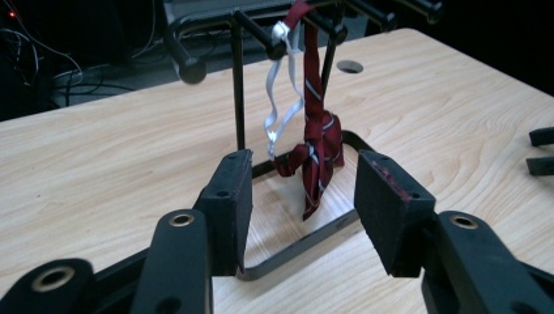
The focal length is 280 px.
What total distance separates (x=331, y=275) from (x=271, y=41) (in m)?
0.206

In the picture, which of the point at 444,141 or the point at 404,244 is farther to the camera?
the point at 444,141

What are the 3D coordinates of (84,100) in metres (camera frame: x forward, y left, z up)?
(1.437, 0.985, 0.292)

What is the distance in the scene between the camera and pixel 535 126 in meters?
0.419

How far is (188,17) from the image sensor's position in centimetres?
16.5

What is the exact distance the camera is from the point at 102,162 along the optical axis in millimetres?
335

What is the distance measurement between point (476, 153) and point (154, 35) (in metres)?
1.909

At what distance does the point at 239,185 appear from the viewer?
81 mm

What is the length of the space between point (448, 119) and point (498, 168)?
98 millimetres

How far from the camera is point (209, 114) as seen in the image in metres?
0.406

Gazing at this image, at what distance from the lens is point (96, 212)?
0.949 ft

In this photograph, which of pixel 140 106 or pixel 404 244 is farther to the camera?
pixel 140 106

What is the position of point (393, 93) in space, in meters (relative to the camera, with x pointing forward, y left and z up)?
(0.463, -0.191, 0.104)

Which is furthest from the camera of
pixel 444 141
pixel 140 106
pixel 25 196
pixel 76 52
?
pixel 76 52

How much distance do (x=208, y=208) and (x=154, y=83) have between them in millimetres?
1691

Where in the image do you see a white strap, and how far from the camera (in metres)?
(297, 107), 0.244 metres

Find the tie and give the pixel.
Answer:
(319, 140)

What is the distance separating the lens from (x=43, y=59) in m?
1.451

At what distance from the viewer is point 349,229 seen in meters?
0.289
